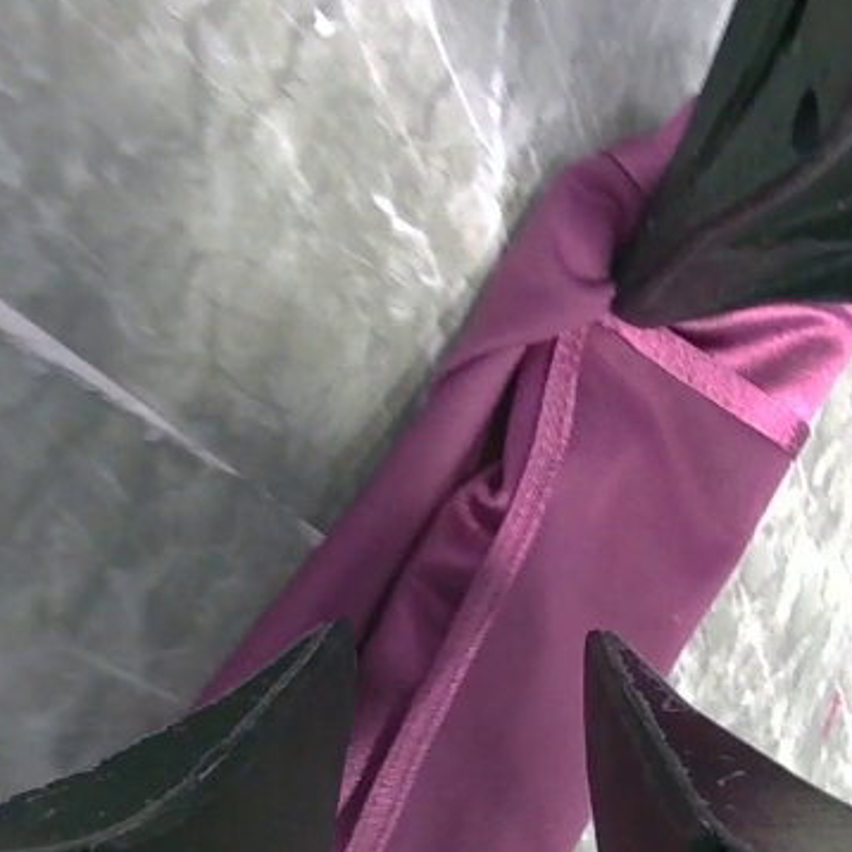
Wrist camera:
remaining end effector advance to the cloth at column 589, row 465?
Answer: 5 centimeters.
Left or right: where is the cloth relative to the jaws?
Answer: Right.
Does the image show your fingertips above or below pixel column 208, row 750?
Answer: Above.
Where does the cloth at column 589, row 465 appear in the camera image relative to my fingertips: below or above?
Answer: Above.
